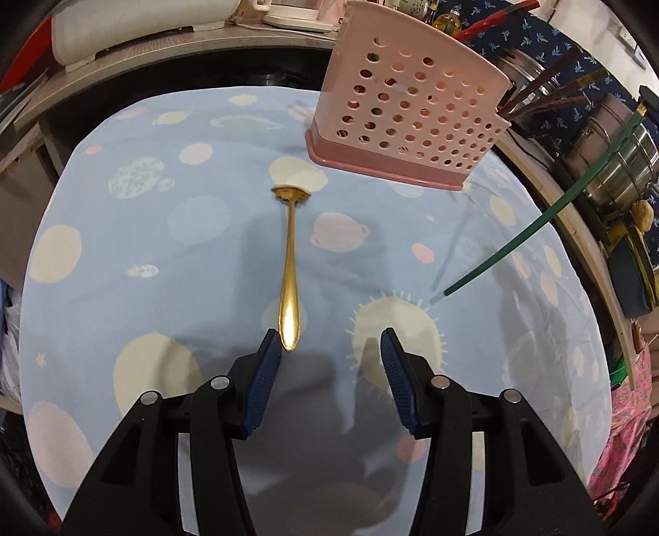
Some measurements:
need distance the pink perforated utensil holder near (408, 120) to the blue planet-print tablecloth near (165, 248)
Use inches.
7.8
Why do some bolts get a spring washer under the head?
It's meant to help keep the bolt from working loose under vibration.
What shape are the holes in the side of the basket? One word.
Round
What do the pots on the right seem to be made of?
They look like shiny metal, probably stainless steel.
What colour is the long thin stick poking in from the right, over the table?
Dark green
